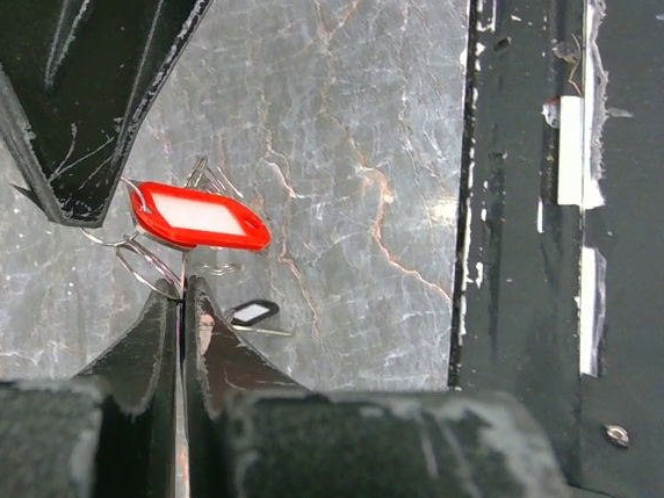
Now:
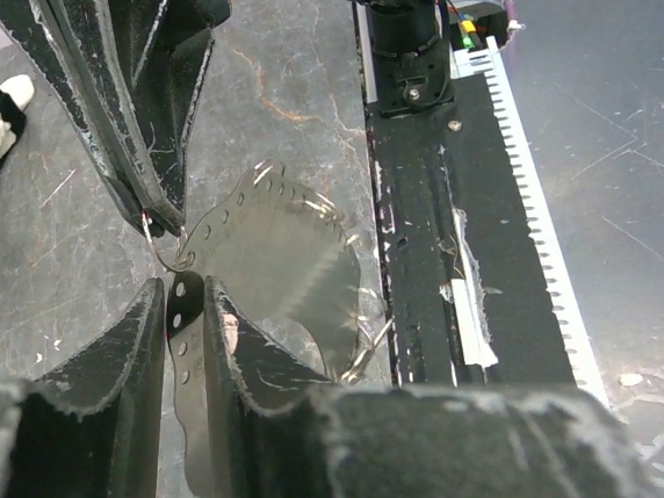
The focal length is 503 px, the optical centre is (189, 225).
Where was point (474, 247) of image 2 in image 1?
[606, 54]
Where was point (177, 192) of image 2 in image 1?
moved
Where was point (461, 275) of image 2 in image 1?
[578, 91]
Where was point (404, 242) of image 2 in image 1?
[505, 44]
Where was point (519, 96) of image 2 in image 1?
out of view
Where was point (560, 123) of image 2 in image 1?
out of view
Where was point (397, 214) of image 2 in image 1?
[502, 5]
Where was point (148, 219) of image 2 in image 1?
moved
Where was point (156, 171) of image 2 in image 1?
moved
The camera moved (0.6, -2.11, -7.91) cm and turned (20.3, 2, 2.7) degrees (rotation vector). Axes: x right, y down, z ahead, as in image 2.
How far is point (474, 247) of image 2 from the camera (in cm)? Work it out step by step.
Same point in image 1: (606, 54)
Lens distortion: too large to triangulate
Estimated depth: about 40.9 cm
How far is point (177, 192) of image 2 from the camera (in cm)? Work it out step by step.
Same point in image 1: it moved, so can't triangulate
Estimated depth: about 12.9 cm
